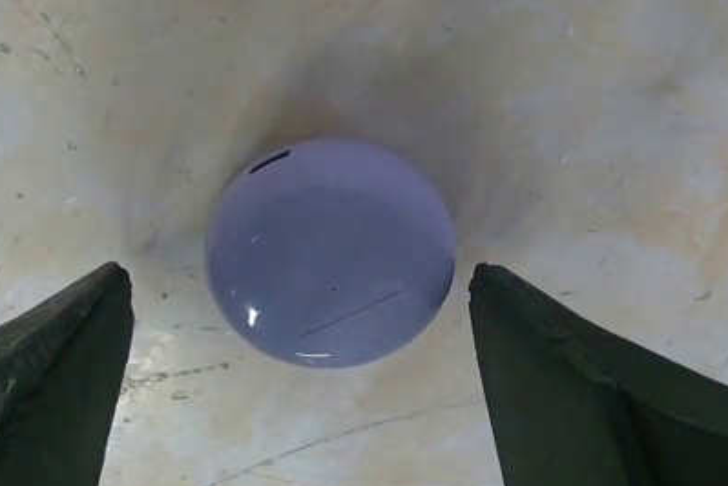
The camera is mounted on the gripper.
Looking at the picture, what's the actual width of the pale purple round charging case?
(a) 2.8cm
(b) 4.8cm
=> b
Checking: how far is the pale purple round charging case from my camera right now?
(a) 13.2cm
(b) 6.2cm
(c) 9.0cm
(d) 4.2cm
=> a
